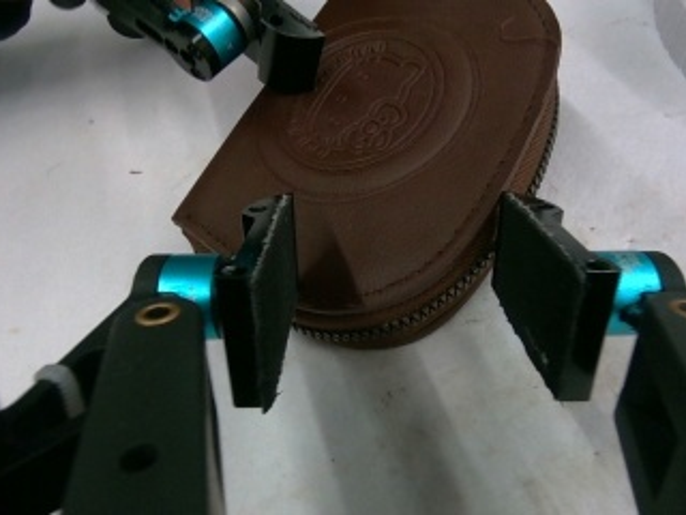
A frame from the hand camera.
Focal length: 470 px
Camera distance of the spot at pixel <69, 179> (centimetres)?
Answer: It's about 19.1 centimetres away.
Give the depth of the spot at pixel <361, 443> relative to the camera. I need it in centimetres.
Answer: It's 10.9 centimetres away.
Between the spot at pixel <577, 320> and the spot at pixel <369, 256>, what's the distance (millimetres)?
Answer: I get 50 millimetres.
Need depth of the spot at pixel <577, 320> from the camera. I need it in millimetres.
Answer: It's 67 millimetres away.
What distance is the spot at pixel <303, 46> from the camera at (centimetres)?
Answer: 12.2 centimetres.
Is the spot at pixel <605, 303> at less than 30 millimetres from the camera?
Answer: no
